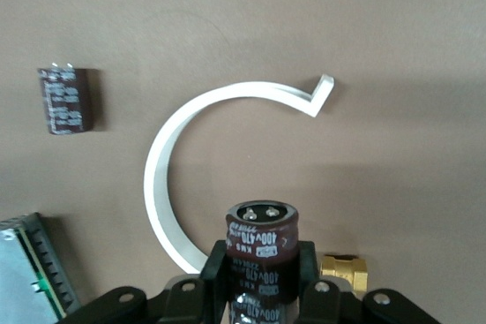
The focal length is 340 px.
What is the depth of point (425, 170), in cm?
25.6
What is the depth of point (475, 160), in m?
0.25
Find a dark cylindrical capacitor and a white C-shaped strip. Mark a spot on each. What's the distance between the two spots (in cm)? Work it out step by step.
Dark cylindrical capacitor: at (67, 104), depth ≈ 23.8 cm
White C-shaped strip: at (181, 249), depth ≈ 26.4 cm
Difference across the image ≈ 13.1 cm
Depth difference = 26.4 - 23.8 = 2.6 cm
Total distance = √(difference across the image² + depth difference²) = √(13.1² + 2.6²) = 13.4 cm
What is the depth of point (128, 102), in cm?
26.0
